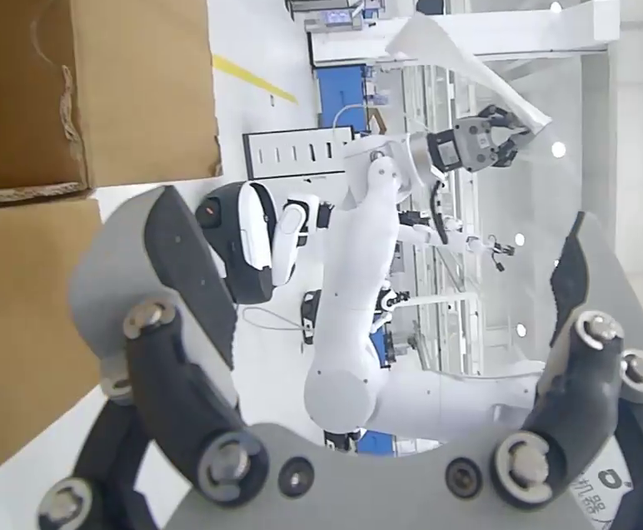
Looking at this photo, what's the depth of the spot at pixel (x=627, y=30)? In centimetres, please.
533 centimeters.
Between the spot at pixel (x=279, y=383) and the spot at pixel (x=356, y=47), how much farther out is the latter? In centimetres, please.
260 centimeters.
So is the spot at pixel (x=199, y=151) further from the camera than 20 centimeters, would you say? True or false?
True.
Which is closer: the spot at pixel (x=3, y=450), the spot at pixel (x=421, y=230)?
The spot at pixel (x=3, y=450).
